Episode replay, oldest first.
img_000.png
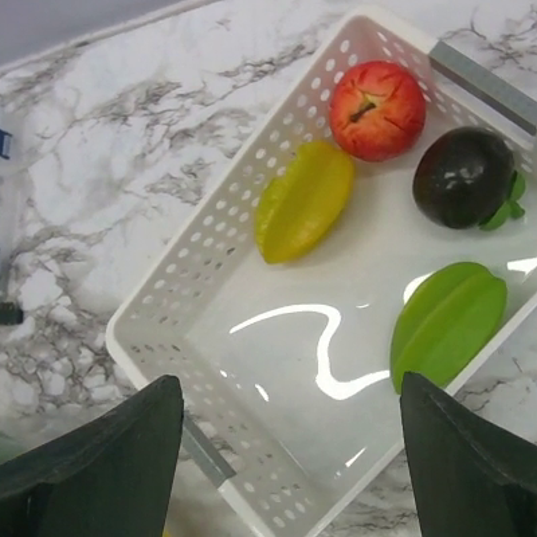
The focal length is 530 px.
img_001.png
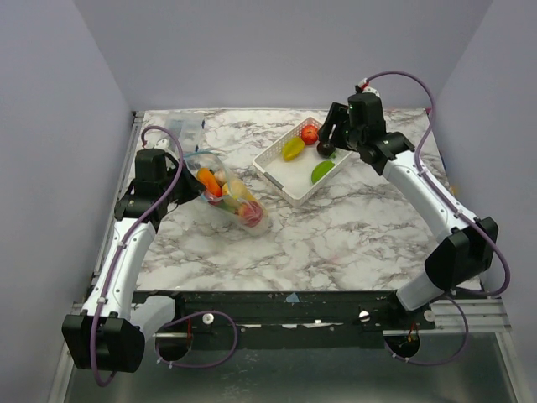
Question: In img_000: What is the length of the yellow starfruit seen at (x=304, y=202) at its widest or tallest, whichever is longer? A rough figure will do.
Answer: about 9 centimeters

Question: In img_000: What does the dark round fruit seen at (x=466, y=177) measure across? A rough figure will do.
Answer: about 6 centimeters

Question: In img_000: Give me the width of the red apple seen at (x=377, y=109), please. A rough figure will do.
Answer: about 6 centimeters

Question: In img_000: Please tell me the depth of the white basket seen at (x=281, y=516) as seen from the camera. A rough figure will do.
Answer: about 34 centimeters

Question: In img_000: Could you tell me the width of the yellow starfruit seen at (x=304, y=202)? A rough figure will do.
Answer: about 6 centimeters

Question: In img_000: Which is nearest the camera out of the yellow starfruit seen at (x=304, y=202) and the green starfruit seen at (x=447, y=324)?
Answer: the green starfruit

